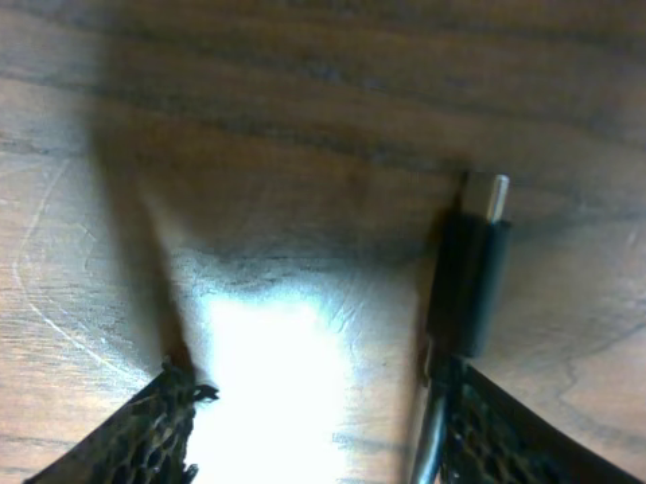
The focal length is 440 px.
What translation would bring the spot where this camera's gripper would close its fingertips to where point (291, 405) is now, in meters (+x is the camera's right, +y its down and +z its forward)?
(-0.001, 0.003, 0.005)

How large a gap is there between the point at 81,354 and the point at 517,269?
0.289ft

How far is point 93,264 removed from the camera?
76 millimetres

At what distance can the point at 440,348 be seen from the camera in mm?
89

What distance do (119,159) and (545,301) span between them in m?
0.083

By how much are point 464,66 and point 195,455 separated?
4.05 inches

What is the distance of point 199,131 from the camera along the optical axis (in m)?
0.066

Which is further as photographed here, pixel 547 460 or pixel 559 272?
pixel 559 272

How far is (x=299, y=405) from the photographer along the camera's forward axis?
0.326 ft

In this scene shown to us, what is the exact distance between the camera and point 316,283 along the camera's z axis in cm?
8.2

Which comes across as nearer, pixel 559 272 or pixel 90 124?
pixel 90 124

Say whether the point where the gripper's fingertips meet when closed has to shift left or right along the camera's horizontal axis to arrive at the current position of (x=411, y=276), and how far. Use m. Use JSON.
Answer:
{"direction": "right", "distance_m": 0.022}

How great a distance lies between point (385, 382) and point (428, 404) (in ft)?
0.040

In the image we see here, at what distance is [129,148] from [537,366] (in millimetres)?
93

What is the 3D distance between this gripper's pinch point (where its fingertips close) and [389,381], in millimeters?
21

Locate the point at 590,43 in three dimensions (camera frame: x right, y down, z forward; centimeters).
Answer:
(3.8, -2.8, 6.4)

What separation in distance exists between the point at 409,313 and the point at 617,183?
0.042m

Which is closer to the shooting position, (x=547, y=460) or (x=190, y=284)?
(x=547, y=460)

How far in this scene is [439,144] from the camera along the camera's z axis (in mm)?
70

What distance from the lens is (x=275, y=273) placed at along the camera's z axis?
0.080 meters

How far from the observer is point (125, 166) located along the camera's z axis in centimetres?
6.7

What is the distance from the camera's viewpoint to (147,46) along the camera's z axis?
0.059 meters

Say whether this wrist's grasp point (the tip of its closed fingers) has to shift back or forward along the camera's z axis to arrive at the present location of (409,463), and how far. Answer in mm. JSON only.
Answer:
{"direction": "forward", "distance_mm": 19}

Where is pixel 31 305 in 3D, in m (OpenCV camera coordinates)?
(-0.056, 0.012, 0.080)

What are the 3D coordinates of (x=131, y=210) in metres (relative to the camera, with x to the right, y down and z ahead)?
(-0.032, -0.005, 0.071)
